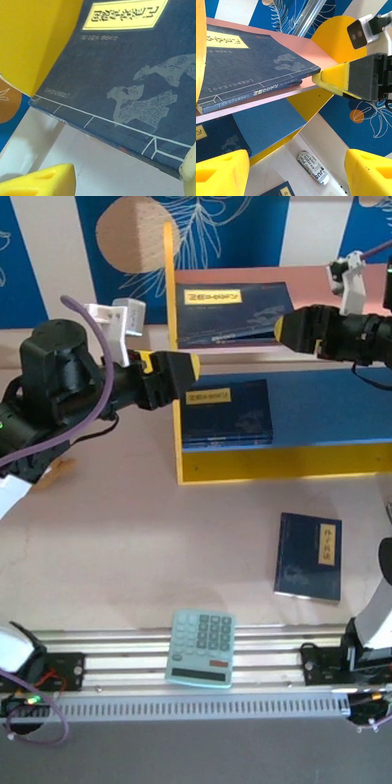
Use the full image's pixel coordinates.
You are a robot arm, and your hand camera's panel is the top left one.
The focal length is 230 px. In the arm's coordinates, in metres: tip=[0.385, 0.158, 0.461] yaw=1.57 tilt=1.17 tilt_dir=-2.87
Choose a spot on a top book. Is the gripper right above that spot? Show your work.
Top book: pixel (175, 62)
Going straight down, the gripper lands at: (135, 177)
Error right in the picture ≈ 0.024 m
Error up in the picture ≈ 0.054 m
Picture right, in the arm's axes = (cos(yaw), sin(yaw)) = (cos(1.57), sin(1.57)) = (0.001, 1.000)
Picture up, in the arm's axes = (-sin(yaw), cos(yaw)) = (-1.000, 0.001)
Move = error right × picture right + error up × picture up = 0.024 × (0.001, 1.000) + 0.054 × (-1.000, 0.001) = (-0.054, 0.024) m
Goal = tip + move = (0.385, 0.158) + (-0.054, 0.024) = (0.331, 0.182) m
Length of the move = √((-0.054)² + 0.024²) = 0.059 m
Lined up (within 0.02 m)? 0.059 ≥ 0.02, so no
